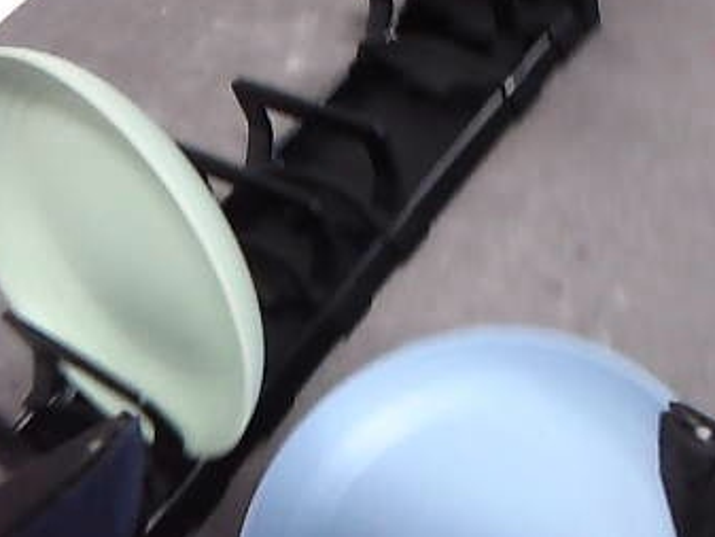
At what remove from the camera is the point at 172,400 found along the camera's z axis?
449 millimetres

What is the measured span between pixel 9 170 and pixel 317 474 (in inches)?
7.79

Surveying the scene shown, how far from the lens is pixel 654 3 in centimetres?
55.6

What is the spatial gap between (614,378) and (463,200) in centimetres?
14.7

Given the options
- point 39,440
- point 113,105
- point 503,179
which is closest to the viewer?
point 113,105

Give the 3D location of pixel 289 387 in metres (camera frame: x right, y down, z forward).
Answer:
(-0.032, 0.057, 0.465)

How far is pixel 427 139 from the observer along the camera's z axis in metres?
0.530

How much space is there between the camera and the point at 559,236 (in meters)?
0.475

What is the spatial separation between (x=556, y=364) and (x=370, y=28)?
257 millimetres

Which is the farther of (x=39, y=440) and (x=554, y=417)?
(x=39, y=440)

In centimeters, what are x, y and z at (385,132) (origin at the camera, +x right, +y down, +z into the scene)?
(1.3, -6.5, 45.8)

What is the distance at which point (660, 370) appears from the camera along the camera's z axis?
1.365 feet

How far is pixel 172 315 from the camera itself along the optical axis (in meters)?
0.438

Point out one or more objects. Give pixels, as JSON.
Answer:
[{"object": "rack", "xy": [408, 141]}]

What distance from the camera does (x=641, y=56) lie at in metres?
0.532

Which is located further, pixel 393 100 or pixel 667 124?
pixel 393 100

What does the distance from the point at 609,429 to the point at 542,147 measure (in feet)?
0.581

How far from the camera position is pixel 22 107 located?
0.419m
